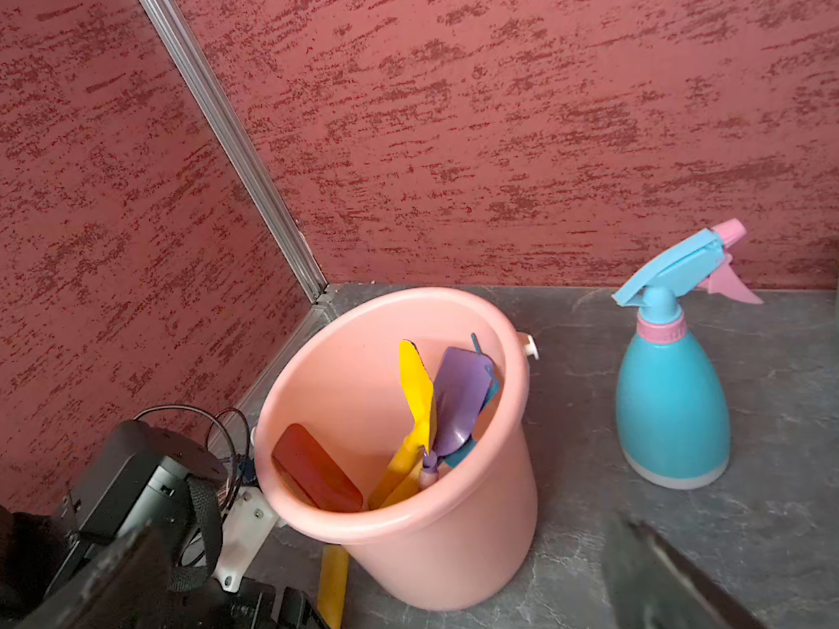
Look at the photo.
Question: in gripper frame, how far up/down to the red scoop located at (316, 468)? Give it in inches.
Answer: Down by 7.8 inches.

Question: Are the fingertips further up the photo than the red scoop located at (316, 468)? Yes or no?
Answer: No.

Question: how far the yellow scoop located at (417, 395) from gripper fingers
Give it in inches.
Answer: Approx. 11.1 inches.

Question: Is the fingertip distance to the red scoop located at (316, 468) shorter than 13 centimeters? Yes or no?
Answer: No.

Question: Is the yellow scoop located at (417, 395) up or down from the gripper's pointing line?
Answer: Down.

